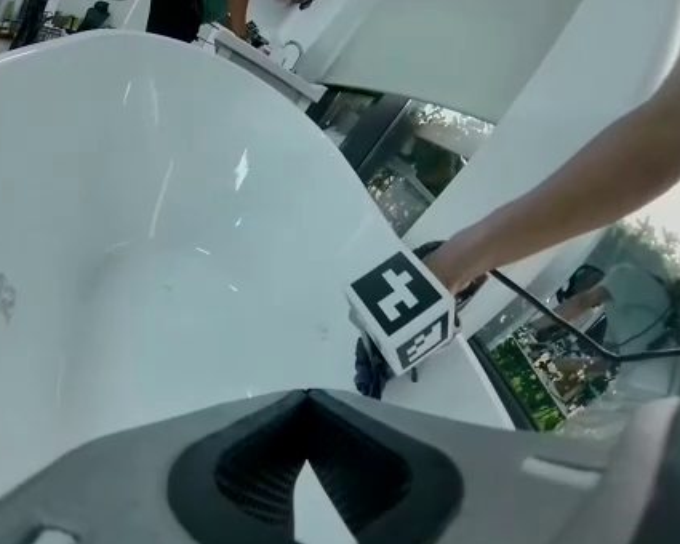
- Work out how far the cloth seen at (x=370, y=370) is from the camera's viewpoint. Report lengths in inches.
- 13.0 in
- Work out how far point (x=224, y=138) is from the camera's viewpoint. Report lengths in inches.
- 24.0 in
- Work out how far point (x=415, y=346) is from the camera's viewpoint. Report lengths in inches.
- 7.2 in
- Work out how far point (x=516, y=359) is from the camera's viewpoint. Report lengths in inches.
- 39.0 in
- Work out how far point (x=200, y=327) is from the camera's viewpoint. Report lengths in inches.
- 20.3 in
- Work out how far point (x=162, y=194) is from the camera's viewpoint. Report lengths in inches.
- 21.3 in
